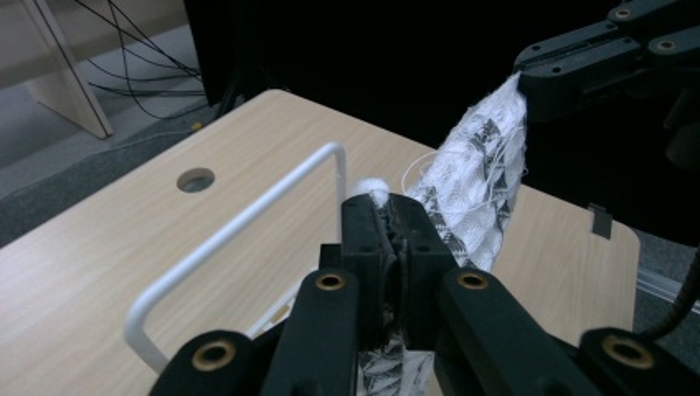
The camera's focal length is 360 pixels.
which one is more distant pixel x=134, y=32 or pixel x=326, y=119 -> pixel x=134, y=32
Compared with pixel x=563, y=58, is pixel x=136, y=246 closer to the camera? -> No.
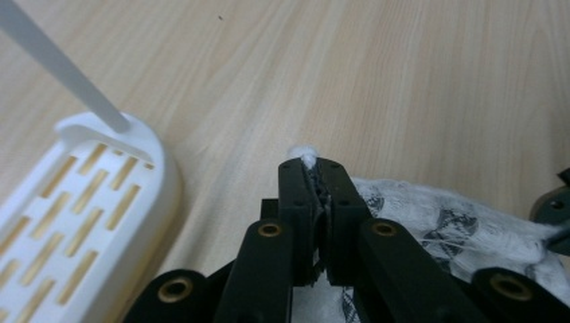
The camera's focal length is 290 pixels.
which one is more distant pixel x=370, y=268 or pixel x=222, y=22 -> pixel x=222, y=22
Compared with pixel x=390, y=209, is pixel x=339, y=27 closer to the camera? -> No.
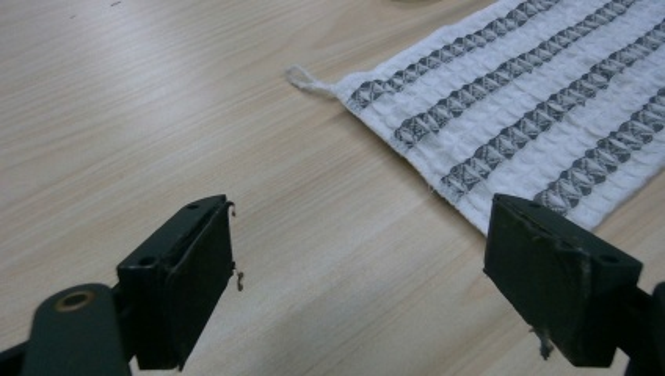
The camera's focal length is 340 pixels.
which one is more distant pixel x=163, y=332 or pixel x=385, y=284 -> pixel x=385, y=284
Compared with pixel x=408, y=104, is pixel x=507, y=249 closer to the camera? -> Yes.
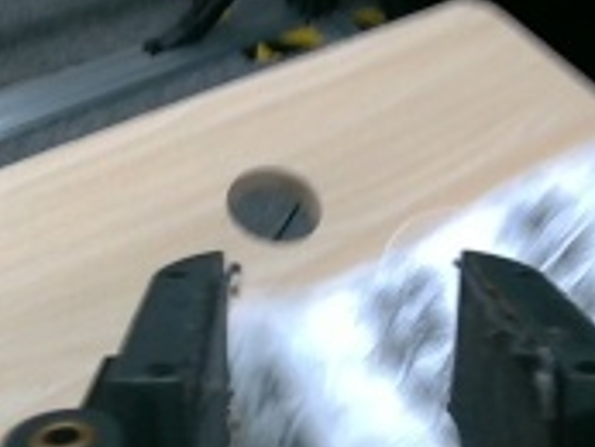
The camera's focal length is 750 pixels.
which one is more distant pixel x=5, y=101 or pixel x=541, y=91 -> pixel x=5, y=101
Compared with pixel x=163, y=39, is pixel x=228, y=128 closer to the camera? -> Yes.
